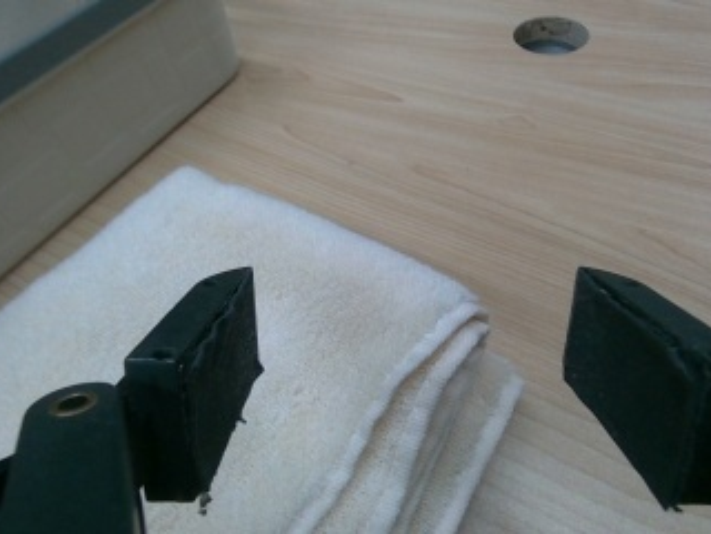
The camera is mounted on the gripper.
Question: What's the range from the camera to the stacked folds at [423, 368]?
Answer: about 0.140 metres

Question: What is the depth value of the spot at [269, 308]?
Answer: about 0.166 metres

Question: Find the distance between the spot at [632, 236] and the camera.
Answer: about 0.216 metres

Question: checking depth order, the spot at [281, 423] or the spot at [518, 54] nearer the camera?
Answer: the spot at [281, 423]

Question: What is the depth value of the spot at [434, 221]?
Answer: about 0.238 metres

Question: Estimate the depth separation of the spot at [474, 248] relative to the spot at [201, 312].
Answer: about 0.145 metres

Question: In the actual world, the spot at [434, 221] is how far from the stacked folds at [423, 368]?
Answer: about 0.113 metres

